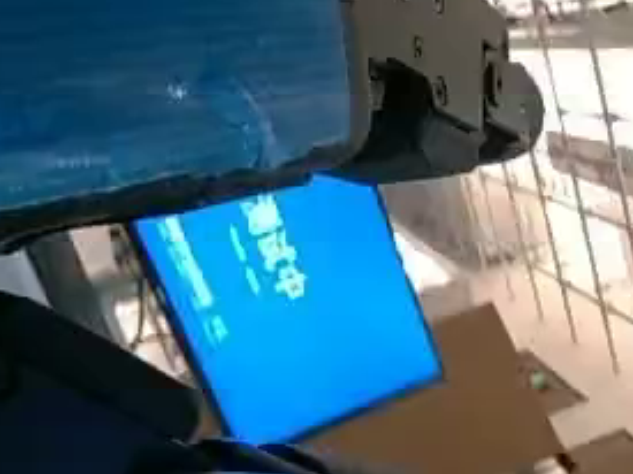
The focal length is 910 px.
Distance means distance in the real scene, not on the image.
1. How distant is the spot at 351,297 from the spot at 215,286?
around 20cm
2. How far are the spot at 383,343 and the spot at 325,373 from each other?
around 10cm
3. quick q: the spot at 325,373 under 200cm from the cam?
yes
4. What's the distance to the spot at 351,297 from the camera position?
around 131cm
5. The spot at 383,343 — depth?
around 133cm
6. Compute the depth of the spot at 215,286 in camera coordinates.
around 125cm
